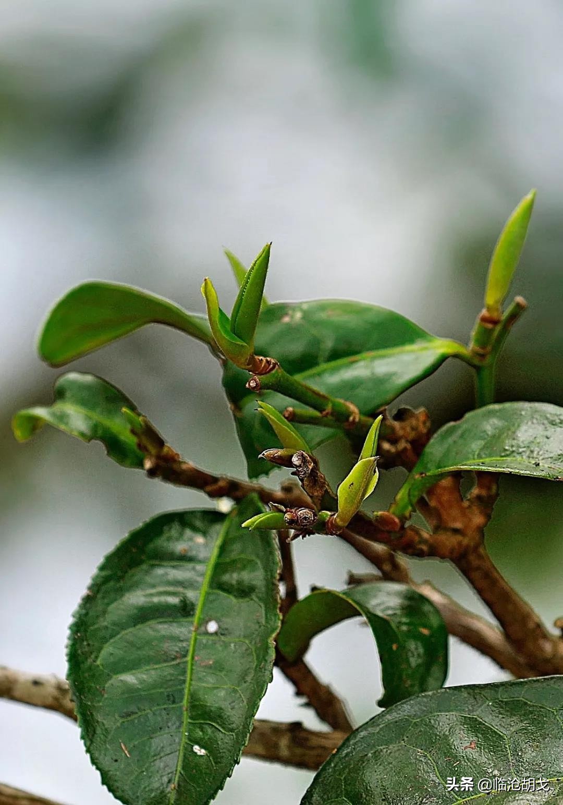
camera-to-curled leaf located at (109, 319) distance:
12.2in
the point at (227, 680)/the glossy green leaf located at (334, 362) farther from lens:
the glossy green leaf located at (334, 362)
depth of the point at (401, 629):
10.7in
